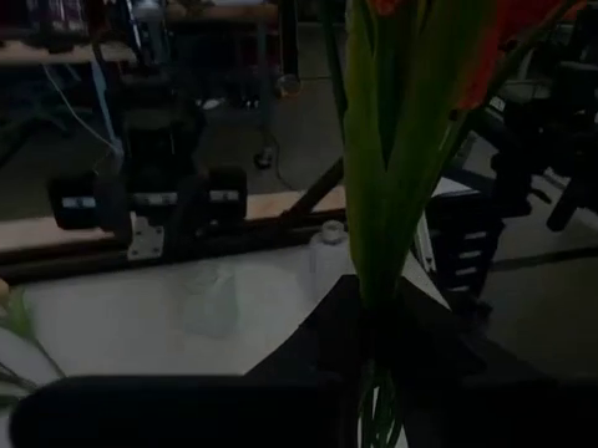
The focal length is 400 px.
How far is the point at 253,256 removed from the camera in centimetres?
67.1

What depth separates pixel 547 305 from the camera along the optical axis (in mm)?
1679

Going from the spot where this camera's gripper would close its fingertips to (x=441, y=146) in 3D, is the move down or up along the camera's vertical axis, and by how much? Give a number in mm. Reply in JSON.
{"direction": "up", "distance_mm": 36}

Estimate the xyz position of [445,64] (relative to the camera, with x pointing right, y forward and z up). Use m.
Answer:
(0.028, 0.073, 0.030)

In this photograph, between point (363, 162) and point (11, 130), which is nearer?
point (363, 162)

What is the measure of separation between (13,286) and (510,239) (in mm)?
2173

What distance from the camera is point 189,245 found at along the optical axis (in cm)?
66.8

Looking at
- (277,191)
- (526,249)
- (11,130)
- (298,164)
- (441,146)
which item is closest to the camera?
(441,146)

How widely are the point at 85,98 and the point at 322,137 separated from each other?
73.78 inches

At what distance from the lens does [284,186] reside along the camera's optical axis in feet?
8.82

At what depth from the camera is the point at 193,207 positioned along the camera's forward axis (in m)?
0.44

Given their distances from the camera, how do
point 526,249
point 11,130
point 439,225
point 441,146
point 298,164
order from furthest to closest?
point 11,130, point 298,164, point 526,249, point 439,225, point 441,146

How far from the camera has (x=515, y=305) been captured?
1694 millimetres

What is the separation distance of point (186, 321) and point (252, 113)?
9.192 feet

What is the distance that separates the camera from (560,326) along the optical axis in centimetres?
157.2

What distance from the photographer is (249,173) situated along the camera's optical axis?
9.353ft

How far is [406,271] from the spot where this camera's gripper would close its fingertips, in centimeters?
54.0

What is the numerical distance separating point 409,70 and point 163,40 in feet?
8.52

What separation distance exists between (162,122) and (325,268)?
270 millimetres

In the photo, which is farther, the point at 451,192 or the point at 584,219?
the point at 584,219

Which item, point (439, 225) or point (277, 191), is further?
point (277, 191)

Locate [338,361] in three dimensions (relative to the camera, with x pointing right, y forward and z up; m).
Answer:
(0.006, 0.062, -0.021)

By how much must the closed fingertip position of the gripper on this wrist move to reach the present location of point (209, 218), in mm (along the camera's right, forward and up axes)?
(-121, 363, 26)

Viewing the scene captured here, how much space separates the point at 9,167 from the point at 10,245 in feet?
8.98

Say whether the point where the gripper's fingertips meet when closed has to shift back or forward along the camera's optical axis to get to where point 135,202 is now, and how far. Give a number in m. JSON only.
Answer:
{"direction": "forward", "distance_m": 0.332}

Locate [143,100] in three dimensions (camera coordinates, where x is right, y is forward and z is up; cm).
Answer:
(-16.6, 45.5, 13.4)

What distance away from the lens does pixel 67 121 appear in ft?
11.58
